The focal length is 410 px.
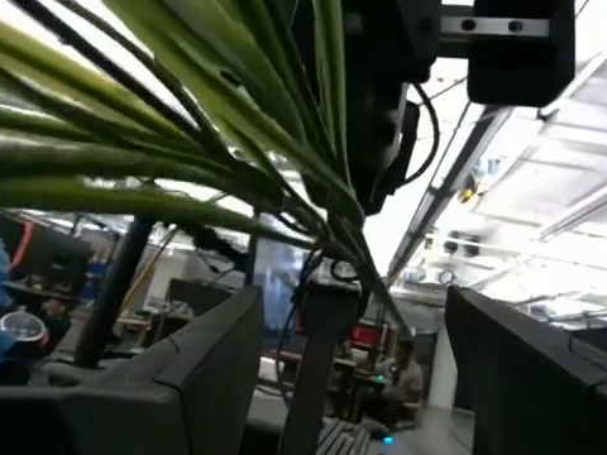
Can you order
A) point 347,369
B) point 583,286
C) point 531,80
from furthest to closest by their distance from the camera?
point 583,286
point 347,369
point 531,80

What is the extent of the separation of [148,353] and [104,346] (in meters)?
0.890

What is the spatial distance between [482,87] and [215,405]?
0.590ft

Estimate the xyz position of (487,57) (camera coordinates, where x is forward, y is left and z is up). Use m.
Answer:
(0.184, -0.085, 0.078)

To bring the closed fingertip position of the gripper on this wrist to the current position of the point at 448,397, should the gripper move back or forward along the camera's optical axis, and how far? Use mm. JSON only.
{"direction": "forward", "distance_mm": 4983}

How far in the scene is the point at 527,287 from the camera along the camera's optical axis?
4515mm

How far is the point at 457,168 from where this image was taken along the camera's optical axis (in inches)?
105.15

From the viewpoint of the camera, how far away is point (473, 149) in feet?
7.927

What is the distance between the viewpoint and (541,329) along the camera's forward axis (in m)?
0.076

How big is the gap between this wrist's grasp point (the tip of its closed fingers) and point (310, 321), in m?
0.412

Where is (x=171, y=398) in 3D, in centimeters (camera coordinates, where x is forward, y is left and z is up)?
(5.6, 1.8, -2.3)

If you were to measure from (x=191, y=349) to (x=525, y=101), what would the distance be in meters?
0.180

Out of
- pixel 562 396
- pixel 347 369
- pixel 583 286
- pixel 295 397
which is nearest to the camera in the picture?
pixel 562 396

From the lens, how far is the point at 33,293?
3462mm

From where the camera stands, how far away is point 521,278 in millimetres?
4572

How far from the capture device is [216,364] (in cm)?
7.1

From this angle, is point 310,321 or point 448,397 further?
point 448,397

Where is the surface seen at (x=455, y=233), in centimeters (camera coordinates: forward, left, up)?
(484.8, -183.4, -6.9)

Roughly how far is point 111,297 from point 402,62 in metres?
0.835

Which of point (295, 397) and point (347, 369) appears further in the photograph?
point (347, 369)

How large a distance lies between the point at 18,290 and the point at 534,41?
4.037m

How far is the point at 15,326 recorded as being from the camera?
1.215m

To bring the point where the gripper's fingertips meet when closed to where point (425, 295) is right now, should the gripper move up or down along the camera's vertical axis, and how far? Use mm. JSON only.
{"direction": "down", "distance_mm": 860}

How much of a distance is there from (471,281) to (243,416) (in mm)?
5165

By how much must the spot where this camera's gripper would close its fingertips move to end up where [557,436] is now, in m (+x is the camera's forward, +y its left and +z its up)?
(-0.046, -0.026, -0.013)

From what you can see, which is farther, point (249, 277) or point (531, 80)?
point (249, 277)

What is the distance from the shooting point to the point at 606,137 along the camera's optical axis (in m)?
2.906
